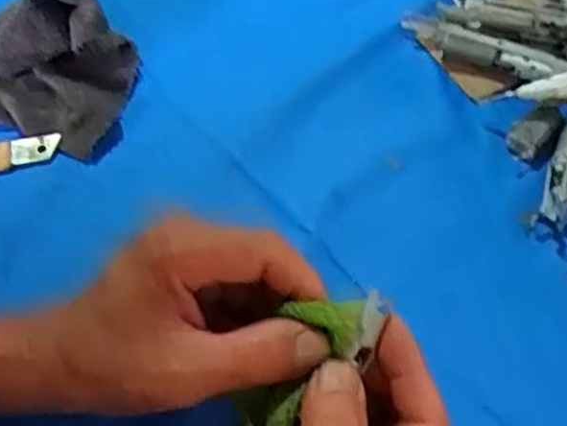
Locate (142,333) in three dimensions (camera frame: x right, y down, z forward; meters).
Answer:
(-0.060, 0.051, 0.316)

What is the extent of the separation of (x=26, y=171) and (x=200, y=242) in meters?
0.184

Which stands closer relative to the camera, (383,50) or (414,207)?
(414,207)

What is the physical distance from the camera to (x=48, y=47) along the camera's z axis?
1.564ft

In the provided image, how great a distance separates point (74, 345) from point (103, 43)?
0.228m

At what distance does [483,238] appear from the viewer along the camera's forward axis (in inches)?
17.35

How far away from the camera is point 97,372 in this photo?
0.314 metres

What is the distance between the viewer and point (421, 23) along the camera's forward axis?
0.498 m

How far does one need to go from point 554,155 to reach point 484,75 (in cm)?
7.7

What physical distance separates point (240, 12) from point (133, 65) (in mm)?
146

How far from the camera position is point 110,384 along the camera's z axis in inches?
12.30

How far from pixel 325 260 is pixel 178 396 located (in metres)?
0.146

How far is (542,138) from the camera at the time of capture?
0.455 m

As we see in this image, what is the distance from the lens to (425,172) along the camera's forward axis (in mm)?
460

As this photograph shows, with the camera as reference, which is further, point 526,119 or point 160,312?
point 526,119

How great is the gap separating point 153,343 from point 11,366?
0.220 feet

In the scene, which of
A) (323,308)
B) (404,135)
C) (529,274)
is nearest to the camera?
(323,308)

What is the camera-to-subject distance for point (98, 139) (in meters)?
0.455

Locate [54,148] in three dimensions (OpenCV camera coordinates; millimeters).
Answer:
(-144, -41, 461)

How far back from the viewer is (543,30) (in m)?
0.490

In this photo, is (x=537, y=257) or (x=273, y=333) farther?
(x=537, y=257)

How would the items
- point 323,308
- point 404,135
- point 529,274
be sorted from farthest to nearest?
point 404,135, point 529,274, point 323,308

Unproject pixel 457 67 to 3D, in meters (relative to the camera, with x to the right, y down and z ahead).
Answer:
(0.114, -0.096, 0.493)
